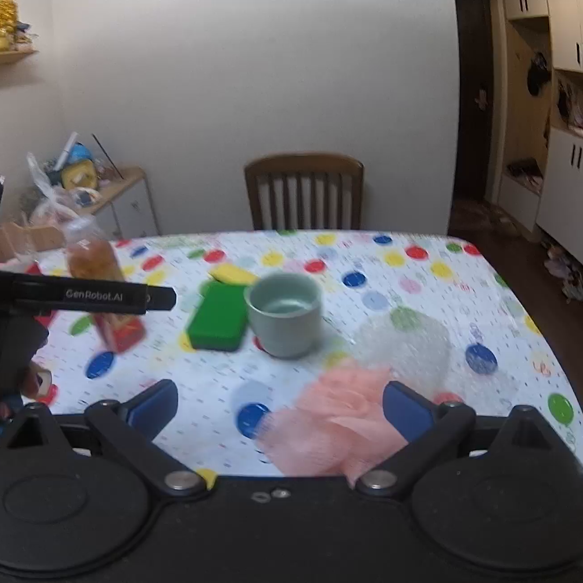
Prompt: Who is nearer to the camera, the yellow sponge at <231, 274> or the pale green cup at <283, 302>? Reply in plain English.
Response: Between the yellow sponge at <231, 274> and the pale green cup at <283, 302>, the one closer to the camera is the pale green cup.

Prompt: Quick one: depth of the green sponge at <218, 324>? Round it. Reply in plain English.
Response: The scene depth at the green sponge at <218, 324> is 42 cm.

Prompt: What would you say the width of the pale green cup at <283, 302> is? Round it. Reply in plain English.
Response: The physical width of the pale green cup at <283, 302> comes out to 8 cm.

